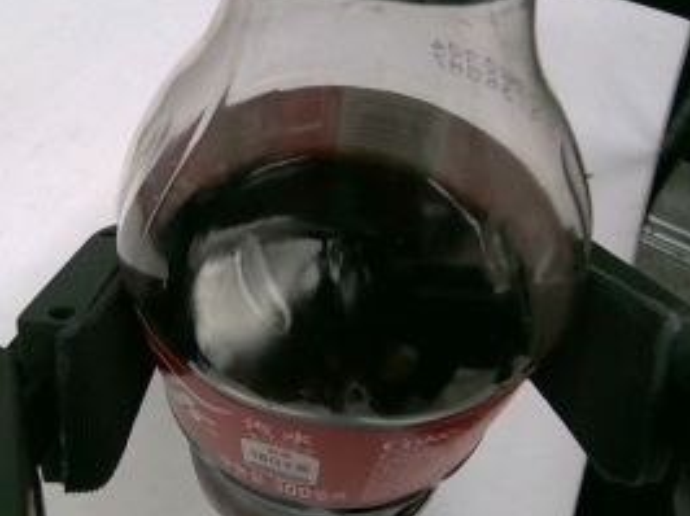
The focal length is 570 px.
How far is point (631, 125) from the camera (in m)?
0.313
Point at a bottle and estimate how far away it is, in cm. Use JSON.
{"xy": [356, 219], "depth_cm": 6.6}
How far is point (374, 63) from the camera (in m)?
0.061
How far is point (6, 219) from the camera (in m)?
0.248
